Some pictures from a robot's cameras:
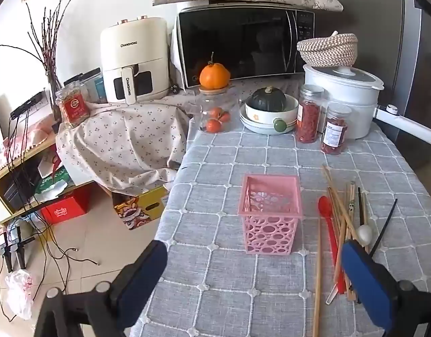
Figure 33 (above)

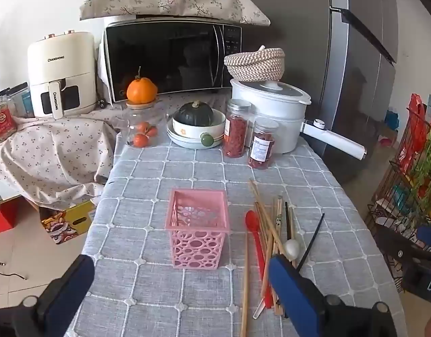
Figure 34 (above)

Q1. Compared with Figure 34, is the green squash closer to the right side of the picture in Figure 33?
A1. yes

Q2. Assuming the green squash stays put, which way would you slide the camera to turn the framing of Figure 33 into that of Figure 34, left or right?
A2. right

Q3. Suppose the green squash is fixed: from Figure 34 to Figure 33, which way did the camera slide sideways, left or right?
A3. left

